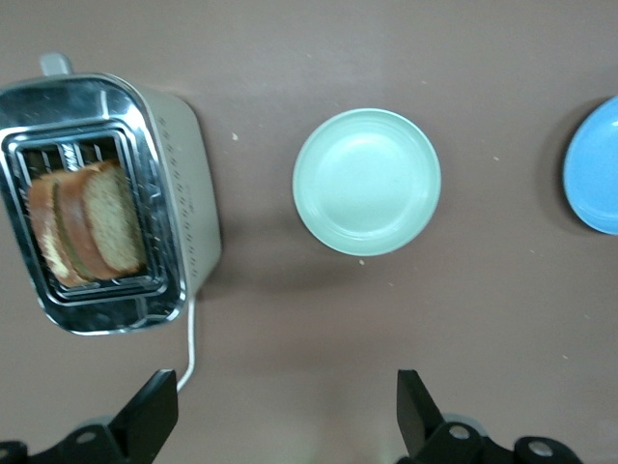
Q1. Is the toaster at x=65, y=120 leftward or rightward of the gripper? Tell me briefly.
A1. The toaster at x=65, y=120 lies to the gripper's left.

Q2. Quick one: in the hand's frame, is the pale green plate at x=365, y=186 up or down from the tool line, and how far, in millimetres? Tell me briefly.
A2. Shift 100 millimetres up.

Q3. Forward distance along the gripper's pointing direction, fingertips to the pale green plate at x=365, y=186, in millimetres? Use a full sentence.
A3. Projected onto the approach axis, the distance from the fingertips to the pale green plate at x=365, y=186 comes to 370 millimetres.

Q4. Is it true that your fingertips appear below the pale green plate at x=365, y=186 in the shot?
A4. Yes.

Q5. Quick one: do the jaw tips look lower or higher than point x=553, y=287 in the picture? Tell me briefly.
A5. In the picture, the jaw tips appear lower than point x=553, y=287.

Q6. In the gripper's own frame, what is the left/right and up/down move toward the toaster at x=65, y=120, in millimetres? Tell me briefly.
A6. Go 207 millimetres to the left and 149 millimetres up.

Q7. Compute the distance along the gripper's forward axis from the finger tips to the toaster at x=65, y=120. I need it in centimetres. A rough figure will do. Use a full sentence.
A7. In the gripper's forward direction, the gap from the tips to the toaster at x=65, y=120 measures 17 centimetres.

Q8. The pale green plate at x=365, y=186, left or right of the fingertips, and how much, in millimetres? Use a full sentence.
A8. The side-to-side move that centers the gripper on the pale green plate at x=365, y=186 is 84 millimetres to the right.

